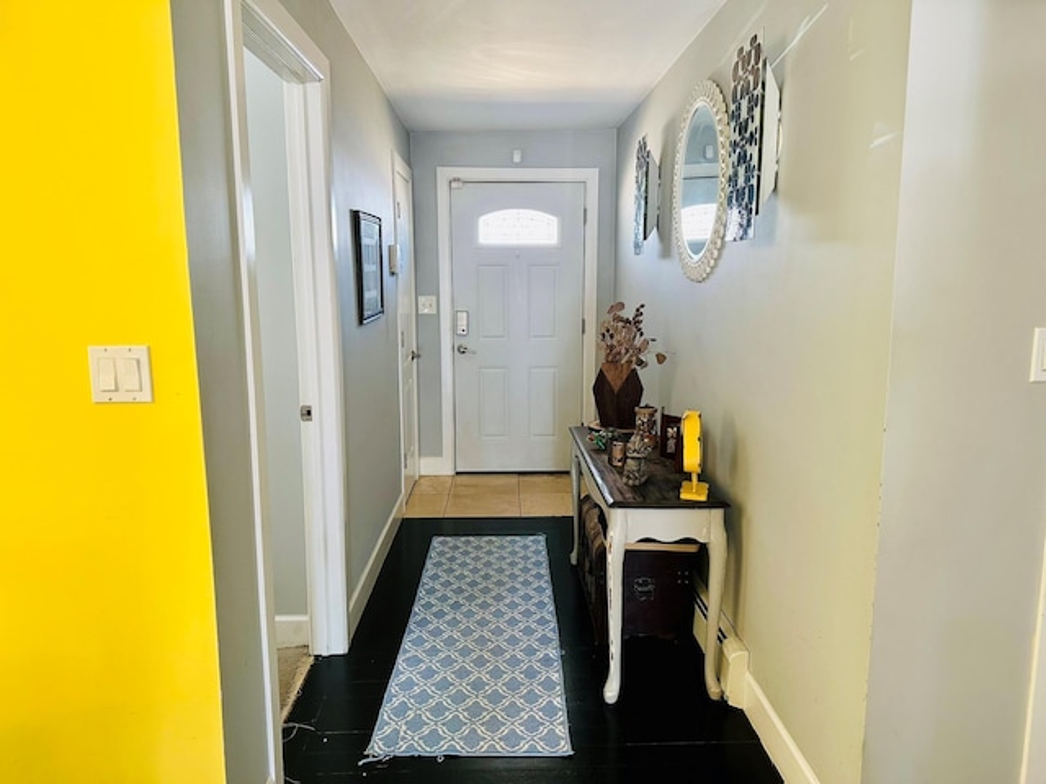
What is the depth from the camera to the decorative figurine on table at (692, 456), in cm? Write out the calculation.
Edge pixels: (694, 410), (694, 501)
True span across the line of sight: about 28.1 cm
Span in the image = 501 - 410 = 91 px
Focal length: about 740 px
Depth = focal length * true span / span in the image = 740 * 28.1 / 91 = 228.5 cm
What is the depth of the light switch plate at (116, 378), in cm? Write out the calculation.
Edge pixels: (89, 373), (151, 373)
True span across the line of sight: about 11.5 cm
Span in the image = 151 - 89 = 62 px
Depth = focal length * true span / span in the image = 740 * 11.5 / 62 = 137.3 cm
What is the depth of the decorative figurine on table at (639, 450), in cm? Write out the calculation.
Edge pixels: (649, 405), (631, 486)
True span across the line of sight: about 28.5 cm
Span in the image = sqrt((649 - 631)^2 + (486 - 405)^2) = 83 px
Depth = focal length * true span / span in the image = 740 * 28.5 / 83 = 254.1 cm
